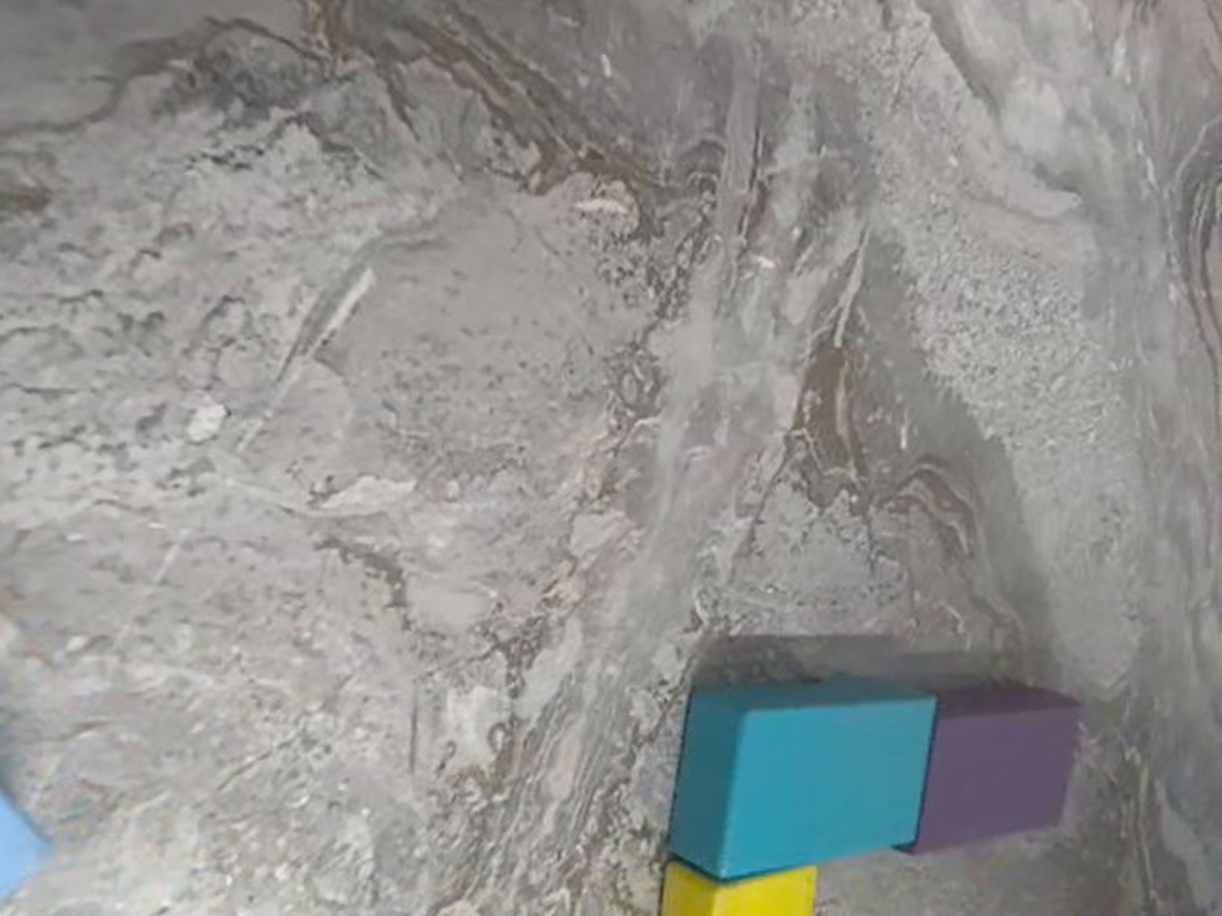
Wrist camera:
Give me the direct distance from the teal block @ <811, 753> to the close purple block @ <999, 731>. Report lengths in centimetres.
6.3 cm.
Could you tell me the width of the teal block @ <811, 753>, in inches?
1.3 in.
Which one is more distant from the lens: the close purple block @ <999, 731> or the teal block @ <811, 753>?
The close purple block.
